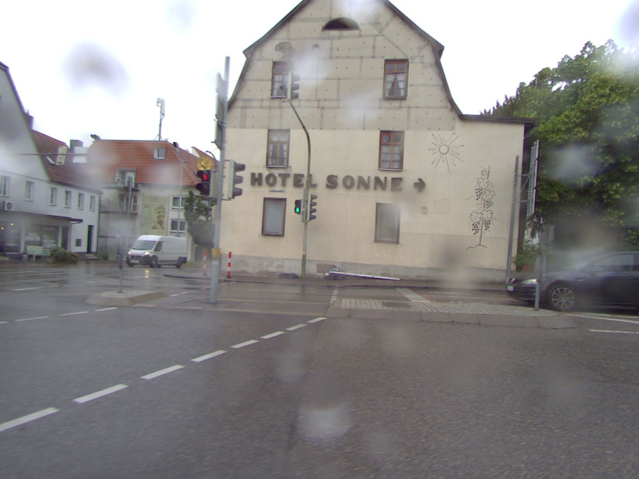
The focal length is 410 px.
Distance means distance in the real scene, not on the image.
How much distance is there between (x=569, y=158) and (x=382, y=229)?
878 centimetres

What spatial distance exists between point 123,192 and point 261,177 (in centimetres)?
3840

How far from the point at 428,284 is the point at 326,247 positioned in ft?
15.4

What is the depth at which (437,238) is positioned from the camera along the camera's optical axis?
1775 cm

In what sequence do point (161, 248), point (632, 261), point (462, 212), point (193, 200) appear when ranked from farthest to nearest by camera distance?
point (193, 200) > point (161, 248) > point (462, 212) > point (632, 261)

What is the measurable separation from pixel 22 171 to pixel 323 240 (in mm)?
22943

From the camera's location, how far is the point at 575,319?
309 inches

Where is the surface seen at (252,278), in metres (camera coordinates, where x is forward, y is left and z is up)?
(16.47, 2.73, -1.52)

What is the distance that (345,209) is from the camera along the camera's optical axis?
1819cm

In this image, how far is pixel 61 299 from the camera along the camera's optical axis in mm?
8429

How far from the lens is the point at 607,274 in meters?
9.87

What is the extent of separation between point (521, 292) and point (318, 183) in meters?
10.1

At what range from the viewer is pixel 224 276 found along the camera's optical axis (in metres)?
16.6

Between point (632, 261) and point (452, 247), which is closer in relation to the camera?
point (632, 261)

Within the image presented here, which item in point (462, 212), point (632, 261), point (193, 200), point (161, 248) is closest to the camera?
point (632, 261)

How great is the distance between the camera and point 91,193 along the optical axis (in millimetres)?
36071

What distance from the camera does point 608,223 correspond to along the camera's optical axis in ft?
66.5

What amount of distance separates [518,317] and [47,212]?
33.2m

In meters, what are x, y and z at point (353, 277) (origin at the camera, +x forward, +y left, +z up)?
(17.72, -1.45, -1.56)

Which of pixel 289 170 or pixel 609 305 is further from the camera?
pixel 289 170

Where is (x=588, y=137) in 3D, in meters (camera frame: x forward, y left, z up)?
(16.96, -10.62, 3.87)

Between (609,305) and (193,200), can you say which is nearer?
(609,305)

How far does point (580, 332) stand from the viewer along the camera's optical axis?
6.72 meters
